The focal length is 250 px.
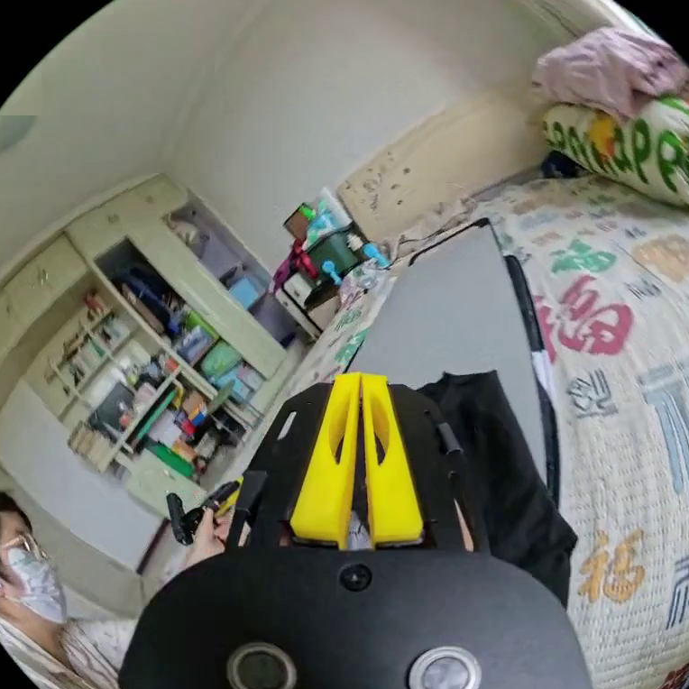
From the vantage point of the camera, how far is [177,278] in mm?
3296

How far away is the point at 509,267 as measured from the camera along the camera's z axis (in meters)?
0.829

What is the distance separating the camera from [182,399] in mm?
3285

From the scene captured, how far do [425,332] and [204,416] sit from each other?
341.7 centimetres

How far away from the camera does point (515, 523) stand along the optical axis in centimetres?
24.7

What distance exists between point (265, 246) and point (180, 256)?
1338 millimetres

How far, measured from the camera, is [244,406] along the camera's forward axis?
359.5 centimetres

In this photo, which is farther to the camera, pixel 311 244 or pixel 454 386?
pixel 311 244

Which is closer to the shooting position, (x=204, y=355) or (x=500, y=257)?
(x=500, y=257)

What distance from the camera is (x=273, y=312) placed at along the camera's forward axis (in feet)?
15.197

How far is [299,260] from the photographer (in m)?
3.013

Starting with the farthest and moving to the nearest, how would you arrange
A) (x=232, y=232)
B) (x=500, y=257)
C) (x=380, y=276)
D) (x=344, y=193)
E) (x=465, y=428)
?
1. (x=232, y=232)
2. (x=344, y=193)
3. (x=380, y=276)
4. (x=500, y=257)
5. (x=465, y=428)

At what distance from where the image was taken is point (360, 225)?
2.933 m

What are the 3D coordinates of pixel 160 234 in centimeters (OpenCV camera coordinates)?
(-282.9, -179.8, 319.9)

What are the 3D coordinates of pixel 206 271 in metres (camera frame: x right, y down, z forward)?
(-2.174, -1.197, 3.658)

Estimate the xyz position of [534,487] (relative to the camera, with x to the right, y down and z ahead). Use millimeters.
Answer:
(280, 199, 266)

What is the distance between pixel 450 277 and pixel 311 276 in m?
2.253

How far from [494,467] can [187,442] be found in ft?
13.642

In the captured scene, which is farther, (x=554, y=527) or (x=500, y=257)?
(x=500, y=257)

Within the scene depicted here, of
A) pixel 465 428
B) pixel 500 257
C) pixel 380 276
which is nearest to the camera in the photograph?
pixel 465 428

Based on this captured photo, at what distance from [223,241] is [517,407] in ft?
15.622

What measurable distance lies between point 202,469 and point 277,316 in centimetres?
295.3

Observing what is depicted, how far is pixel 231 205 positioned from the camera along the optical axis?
3497 mm
